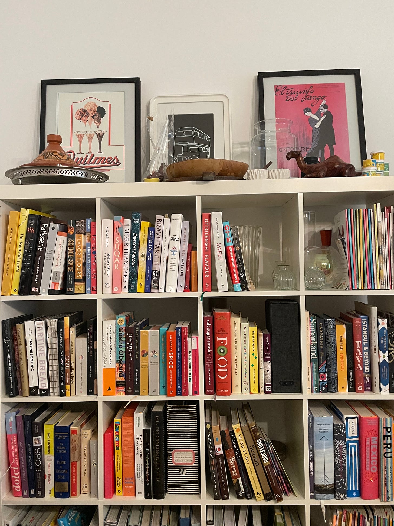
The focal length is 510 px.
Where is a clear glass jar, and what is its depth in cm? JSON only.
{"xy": [273, 145], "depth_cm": 202.4}
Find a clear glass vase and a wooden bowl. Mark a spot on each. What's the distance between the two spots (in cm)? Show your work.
Clear glass vase: pixel (251, 249), depth ≈ 191.7 cm
Wooden bowl: pixel (205, 167), depth ≈ 177.5 cm
Offset in the image plane ≈ 33.1 cm
Depth offset = 191.7 - 177.5 = 14.2 cm
Distance = sqrt(offset in the image plane^2 + depth offset^2) = sqrt(33.1^2 + 14.2^2) = 36.0 cm
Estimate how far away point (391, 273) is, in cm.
177.2
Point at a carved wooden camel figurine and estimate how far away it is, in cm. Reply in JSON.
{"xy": [324, 167], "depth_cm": 180.6}
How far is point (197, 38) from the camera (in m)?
2.119
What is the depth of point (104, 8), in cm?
214.0
